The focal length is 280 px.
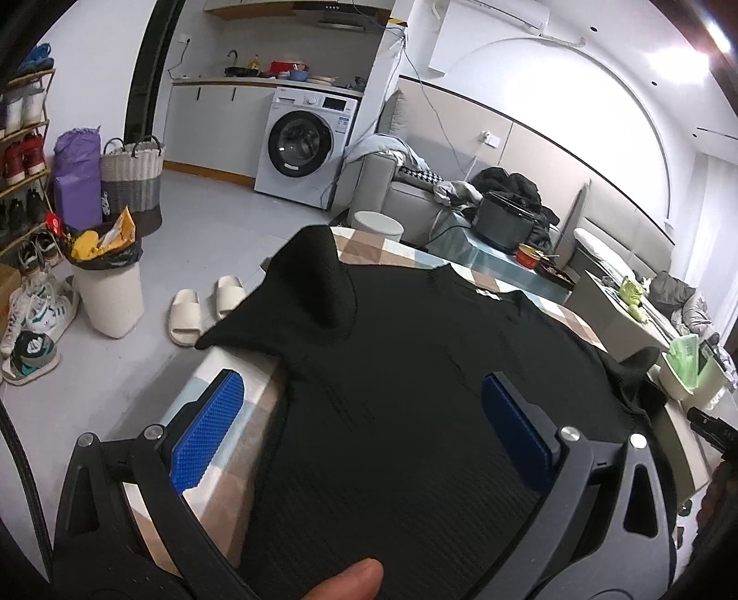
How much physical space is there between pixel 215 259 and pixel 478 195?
5.442 feet

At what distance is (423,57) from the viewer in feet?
6.690

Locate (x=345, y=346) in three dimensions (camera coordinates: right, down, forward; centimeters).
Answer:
(-1.7, 6.3, 31.6)

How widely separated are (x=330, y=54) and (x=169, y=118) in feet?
6.045

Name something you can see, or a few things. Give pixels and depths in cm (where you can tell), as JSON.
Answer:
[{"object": "black shirt", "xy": [415, 392], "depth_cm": 28.4}, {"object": "checkered table", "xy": [225, 447]}]

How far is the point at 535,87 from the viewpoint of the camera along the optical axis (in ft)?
6.344

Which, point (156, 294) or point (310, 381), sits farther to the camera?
point (156, 294)

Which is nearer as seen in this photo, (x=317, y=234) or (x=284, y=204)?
(x=317, y=234)

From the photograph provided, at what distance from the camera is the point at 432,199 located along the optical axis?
185.9cm

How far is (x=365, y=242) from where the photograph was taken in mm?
623

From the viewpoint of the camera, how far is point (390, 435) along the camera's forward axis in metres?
0.233

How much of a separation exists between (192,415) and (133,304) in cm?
98.7

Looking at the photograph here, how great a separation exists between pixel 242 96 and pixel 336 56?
3.398ft

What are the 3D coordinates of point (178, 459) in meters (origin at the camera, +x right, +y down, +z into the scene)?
(-0.054, 0.050, 0.061)

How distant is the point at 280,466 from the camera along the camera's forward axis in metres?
0.182

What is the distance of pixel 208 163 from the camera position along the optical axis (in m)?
2.333

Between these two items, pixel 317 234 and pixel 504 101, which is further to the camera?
pixel 504 101

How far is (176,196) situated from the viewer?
1827 millimetres
